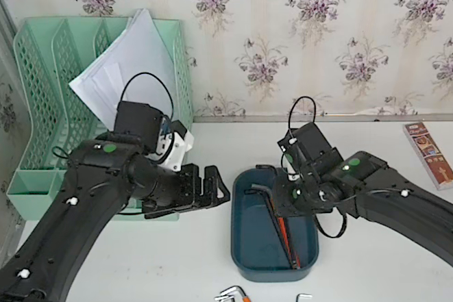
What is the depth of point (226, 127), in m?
1.251
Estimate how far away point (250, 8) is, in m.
1.059
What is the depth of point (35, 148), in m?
1.094
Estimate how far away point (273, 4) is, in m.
1.053
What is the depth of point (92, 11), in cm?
104.8
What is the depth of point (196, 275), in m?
0.962
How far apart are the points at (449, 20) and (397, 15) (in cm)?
11.6
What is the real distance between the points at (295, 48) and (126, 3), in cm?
37.4
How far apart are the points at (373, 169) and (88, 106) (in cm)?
55.8
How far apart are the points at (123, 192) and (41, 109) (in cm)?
64.3
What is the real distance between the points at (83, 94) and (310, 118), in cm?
57.2
